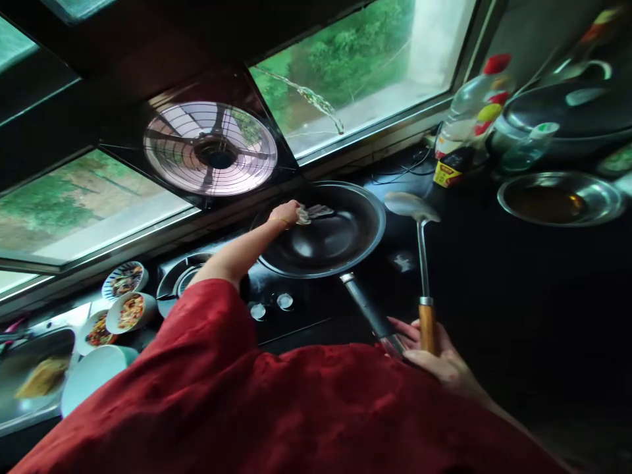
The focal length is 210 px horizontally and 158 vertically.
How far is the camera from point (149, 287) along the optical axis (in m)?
0.729

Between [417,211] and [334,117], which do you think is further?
[334,117]

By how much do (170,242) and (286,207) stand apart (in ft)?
1.854

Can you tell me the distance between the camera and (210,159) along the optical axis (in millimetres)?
476

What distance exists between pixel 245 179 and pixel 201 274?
41.5 cm

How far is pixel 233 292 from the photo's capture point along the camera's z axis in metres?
0.263

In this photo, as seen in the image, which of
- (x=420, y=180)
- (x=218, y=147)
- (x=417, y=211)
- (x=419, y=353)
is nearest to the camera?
(x=419, y=353)

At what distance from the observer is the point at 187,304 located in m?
0.220

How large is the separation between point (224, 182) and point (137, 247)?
534 mm

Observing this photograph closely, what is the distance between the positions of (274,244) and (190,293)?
0.262 metres

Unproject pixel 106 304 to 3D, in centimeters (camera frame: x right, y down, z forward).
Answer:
(-78.7, 33.4, 72.4)

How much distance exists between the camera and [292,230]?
553 millimetres

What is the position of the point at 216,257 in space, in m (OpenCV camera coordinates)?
(-0.151, 0.042, 0.304)

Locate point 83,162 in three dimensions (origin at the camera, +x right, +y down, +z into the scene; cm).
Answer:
(-707.9, -299.7, 574.4)

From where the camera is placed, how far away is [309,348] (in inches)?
8.74

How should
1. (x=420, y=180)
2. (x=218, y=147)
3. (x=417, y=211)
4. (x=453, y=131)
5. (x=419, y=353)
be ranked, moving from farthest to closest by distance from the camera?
(x=420, y=180), (x=453, y=131), (x=218, y=147), (x=417, y=211), (x=419, y=353)

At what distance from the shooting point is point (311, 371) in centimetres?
18.9

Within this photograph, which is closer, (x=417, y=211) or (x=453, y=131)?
(x=417, y=211)

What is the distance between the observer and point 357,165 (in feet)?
2.297

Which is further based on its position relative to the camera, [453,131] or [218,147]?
[453,131]

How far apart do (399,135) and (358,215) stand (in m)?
0.410

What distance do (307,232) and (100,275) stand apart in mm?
909

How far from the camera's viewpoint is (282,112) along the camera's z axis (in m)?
3.503
